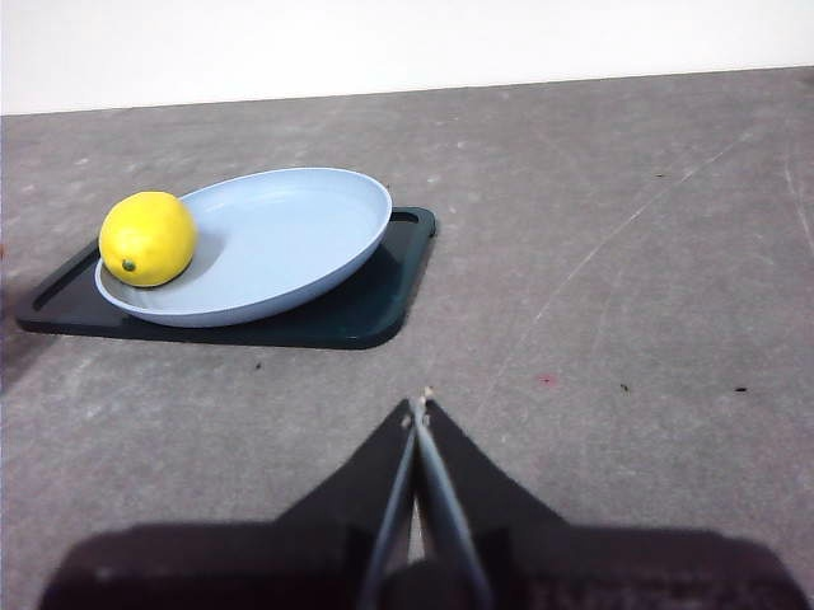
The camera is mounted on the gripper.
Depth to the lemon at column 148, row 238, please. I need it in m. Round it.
About 0.36 meters.

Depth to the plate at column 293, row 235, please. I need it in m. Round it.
About 0.42 meters.

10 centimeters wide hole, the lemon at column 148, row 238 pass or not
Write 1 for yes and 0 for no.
1

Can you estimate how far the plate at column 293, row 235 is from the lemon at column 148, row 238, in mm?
About 100 millimeters.

